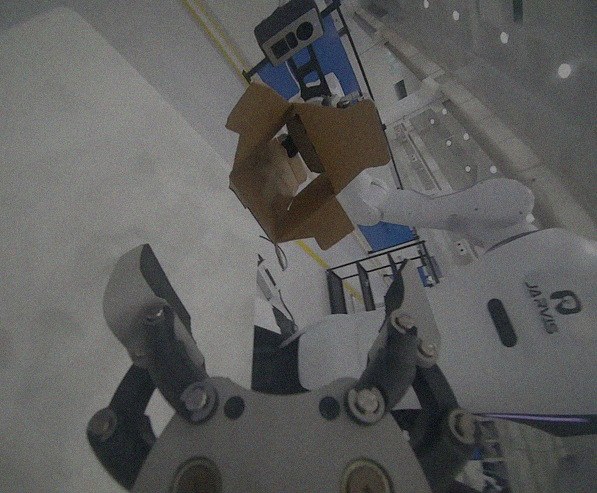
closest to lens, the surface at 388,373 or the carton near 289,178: the surface at 388,373
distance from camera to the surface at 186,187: 47 cm
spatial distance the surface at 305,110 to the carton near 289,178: 16 cm
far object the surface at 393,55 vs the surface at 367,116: the surface at 393,55
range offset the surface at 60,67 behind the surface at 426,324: 22 cm
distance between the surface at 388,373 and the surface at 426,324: 3 cm
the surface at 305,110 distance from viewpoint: 15 cm
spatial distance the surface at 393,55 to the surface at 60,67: 662 cm
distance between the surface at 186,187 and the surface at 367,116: 44 cm
